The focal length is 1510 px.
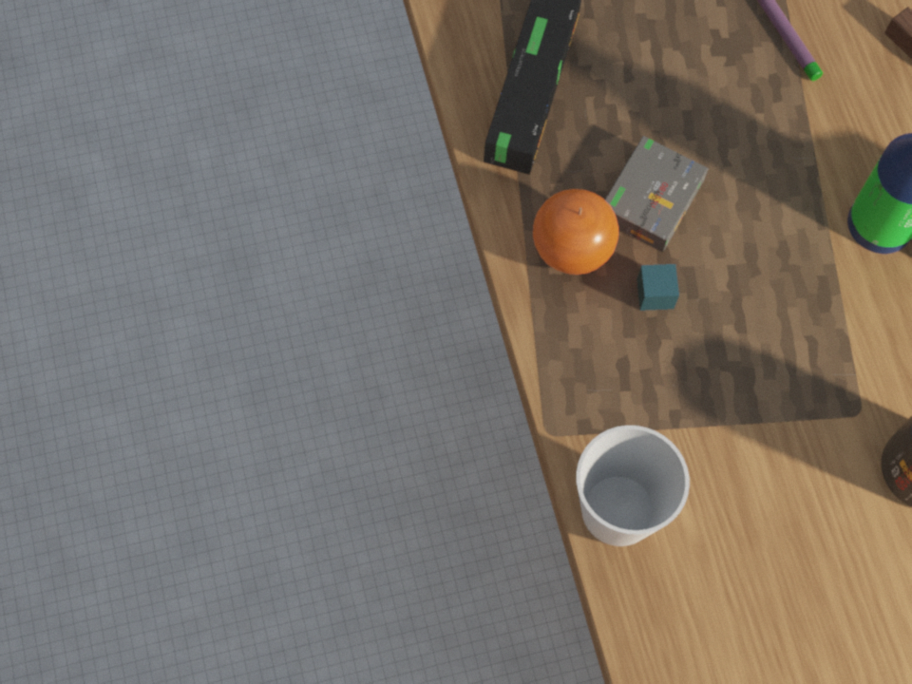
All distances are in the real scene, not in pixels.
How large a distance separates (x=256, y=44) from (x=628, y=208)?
1002mm

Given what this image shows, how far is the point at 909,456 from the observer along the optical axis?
4.075ft

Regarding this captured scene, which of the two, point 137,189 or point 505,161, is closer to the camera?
point 505,161

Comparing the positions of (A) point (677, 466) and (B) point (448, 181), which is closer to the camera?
(A) point (677, 466)

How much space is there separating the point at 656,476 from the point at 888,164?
1.097 feet

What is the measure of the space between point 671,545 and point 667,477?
0.071m

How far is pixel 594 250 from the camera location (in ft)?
4.353

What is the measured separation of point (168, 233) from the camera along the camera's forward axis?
209.7cm

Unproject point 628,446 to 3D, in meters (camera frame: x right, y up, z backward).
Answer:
(0.144, -0.087, -1.256)

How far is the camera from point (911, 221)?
1335 mm

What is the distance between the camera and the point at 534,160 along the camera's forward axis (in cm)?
142.1

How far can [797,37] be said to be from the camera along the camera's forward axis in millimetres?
1465

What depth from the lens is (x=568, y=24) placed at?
4.701 feet

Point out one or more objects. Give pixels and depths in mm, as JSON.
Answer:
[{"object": "block", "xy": [657, 287], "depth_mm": 1343}]

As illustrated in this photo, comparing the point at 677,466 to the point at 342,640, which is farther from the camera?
the point at 342,640

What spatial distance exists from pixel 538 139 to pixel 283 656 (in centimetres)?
81.4

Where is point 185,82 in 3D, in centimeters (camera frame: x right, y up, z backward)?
(-39.2, 37.7, -218.8)

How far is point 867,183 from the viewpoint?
4.412ft
